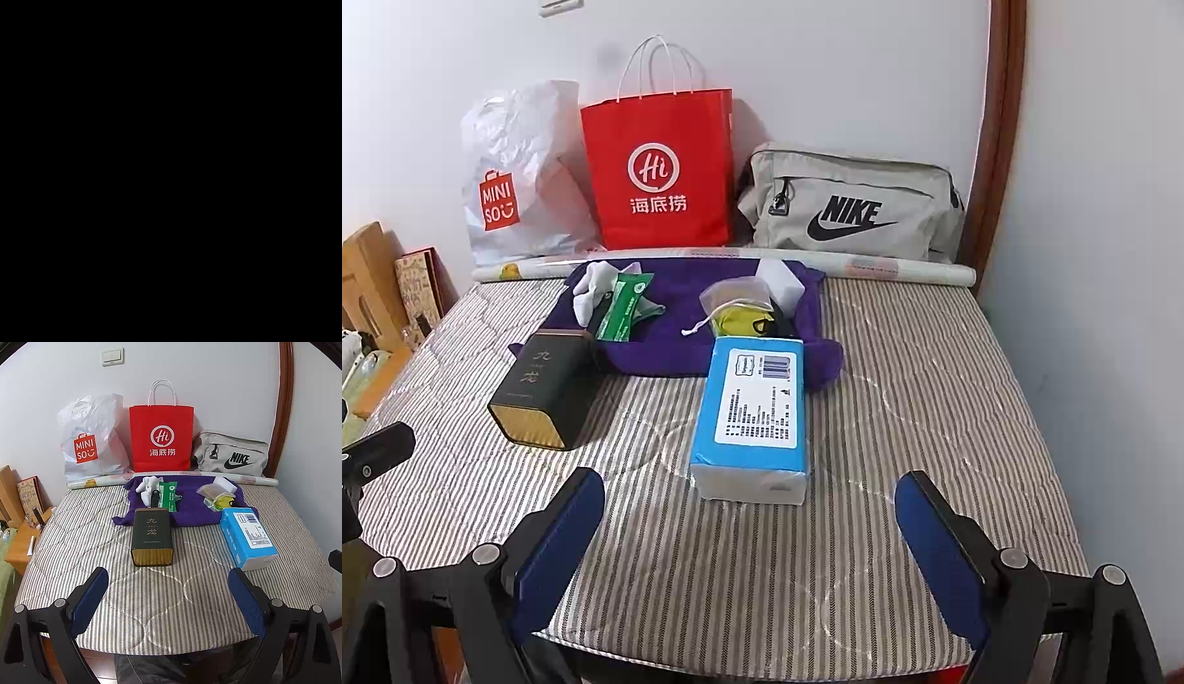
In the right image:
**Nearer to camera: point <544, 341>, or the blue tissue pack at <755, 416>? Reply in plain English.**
the blue tissue pack at <755, 416>

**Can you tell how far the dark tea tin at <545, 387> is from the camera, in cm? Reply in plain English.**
Roughly 33.8 centimeters from the viewpoint.

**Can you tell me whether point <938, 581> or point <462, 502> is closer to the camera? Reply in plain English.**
Point <938, 581> is closest.

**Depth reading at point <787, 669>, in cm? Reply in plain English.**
Close to 21.6 centimeters.

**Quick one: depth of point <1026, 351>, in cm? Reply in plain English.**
It's 60.8 centimeters away.

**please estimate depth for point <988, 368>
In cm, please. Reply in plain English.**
It's 46.8 centimeters away.

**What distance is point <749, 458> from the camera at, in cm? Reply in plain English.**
Somewhere near 29.2 centimeters.

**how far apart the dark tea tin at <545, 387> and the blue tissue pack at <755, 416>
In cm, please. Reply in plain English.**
The distance is about 20.2 centimeters.

